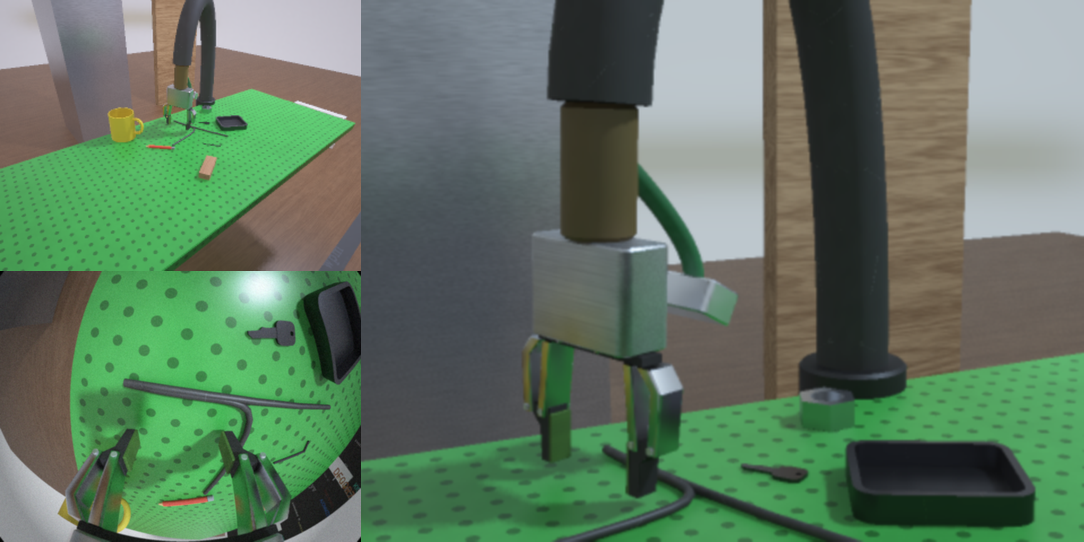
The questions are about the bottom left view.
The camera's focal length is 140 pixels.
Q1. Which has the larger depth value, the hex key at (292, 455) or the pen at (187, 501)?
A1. the pen

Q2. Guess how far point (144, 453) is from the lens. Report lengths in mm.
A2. ~138 mm

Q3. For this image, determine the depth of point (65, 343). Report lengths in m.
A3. ~0.673 m

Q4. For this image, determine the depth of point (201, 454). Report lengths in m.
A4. ~0.135 m

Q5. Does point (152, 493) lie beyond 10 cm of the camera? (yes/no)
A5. yes

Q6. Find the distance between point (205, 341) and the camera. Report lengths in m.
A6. ~0.086 m

